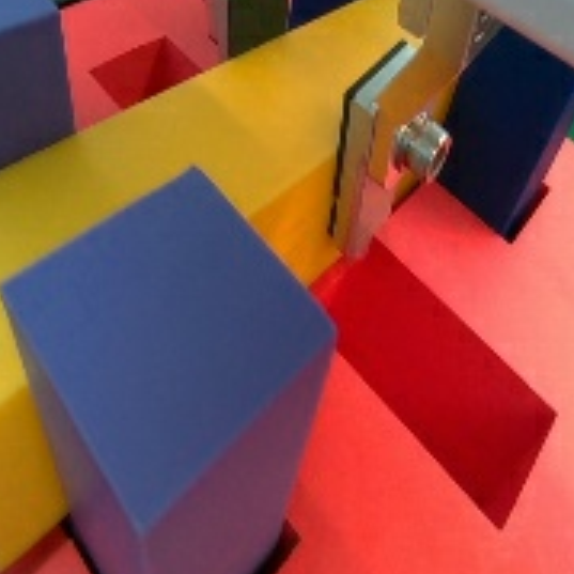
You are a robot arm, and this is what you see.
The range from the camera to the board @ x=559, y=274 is 6.3 in.
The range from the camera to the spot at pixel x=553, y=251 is 6.5 in.
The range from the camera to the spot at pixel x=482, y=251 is 6.2 in.
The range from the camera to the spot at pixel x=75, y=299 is 2.4 in.
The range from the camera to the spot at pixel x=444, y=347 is 6.0 in.
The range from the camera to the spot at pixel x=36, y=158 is 4.0 in.
